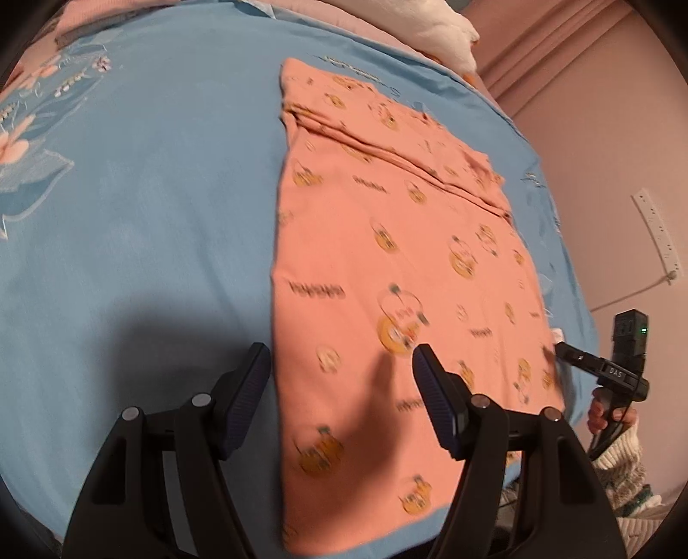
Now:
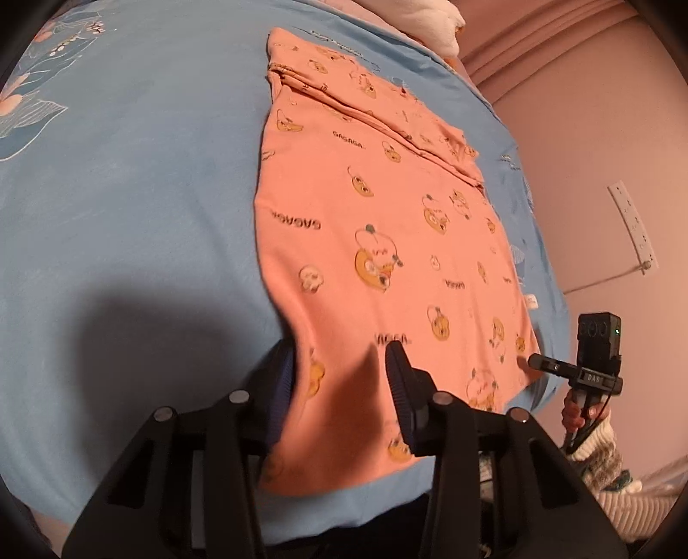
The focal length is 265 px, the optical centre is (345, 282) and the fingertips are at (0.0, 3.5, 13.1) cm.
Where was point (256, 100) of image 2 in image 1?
[270, 147]
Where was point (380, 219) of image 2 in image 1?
[404, 275]
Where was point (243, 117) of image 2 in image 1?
[258, 168]
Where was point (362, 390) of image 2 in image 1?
[379, 454]
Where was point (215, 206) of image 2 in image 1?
[231, 278]
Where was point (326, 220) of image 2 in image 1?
[348, 285]
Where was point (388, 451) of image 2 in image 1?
[403, 506]
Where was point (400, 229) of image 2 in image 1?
[425, 282]
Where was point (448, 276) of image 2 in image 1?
[474, 325]
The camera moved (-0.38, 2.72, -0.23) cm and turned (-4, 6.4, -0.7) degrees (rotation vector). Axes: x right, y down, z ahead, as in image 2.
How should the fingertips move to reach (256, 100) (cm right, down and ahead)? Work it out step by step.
Match in image 1: (270, 147)
Lens distortion: too large to triangulate
Depth by eye ≈ 15.4 cm
Right of the camera ≈ -6.6 cm
Down from the camera ≈ -13.4 cm
Offset = (right, down, depth) - fingertips = (-6.6, -13.4, 15.4) - (0.0, 3.5, 13.1) = (-6.6, -16.9, 2.3) cm
If I closed now, would that point be between the fingertips? no
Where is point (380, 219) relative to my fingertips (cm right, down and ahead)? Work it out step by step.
Match in image 1: (404, 275)
Lens distortion: small
Without the rotation = (404, 275) rotated by (4, -6.4, 0.7) degrees = (374, 257)
Parallax in y = 257 - 219 = 38 px
Pixels from centre = 257 - 282 = -25 px
Depth = (focal length * move down - pixels from centre * move ahead) / parallax = (265 * 2.72 - (-25) * (-0.23)) / 38 = (720.8 - 5.75) / 38 = 715.05 / 38 = 18.8 cm
Right of the camera = (x - centre x) * depth / focal length = (380 - 345) * 18.8 / 265 = 2.5 cm
Down from the camera = (y - centre y) * depth / focal length = (219 - 282) * 18.8 / 265 = -4.5 cm
Offset = (right, down, depth) - fingertips = (2.5, -4.5, 18.8) - (0.0, 3.5, 13.1) = (2.5, -8.0, 5.7) cm
If I closed now, would that point be between the fingertips? no
